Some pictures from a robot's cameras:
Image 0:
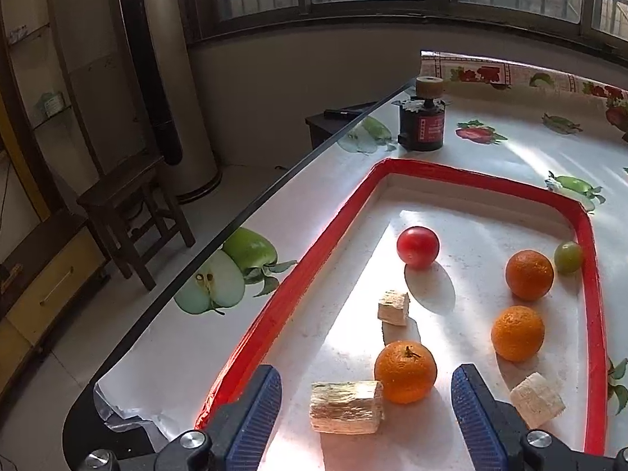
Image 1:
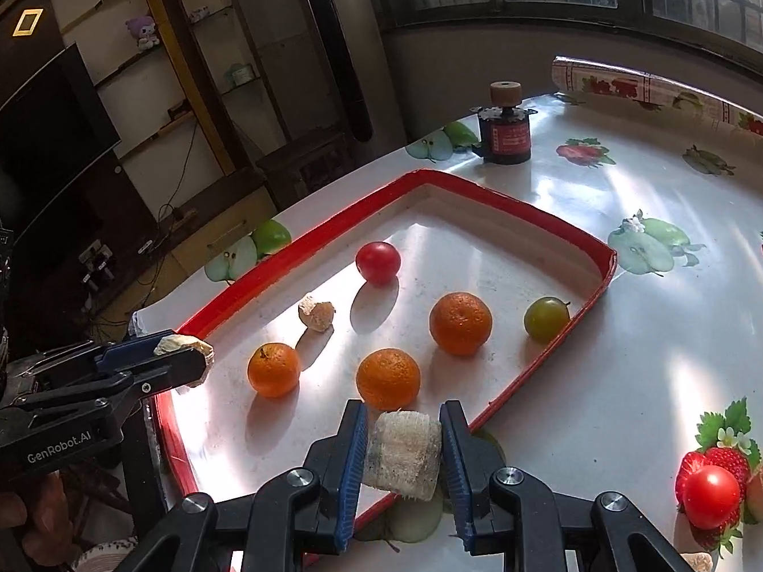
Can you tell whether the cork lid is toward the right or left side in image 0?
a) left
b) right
b)
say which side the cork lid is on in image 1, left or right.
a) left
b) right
b)
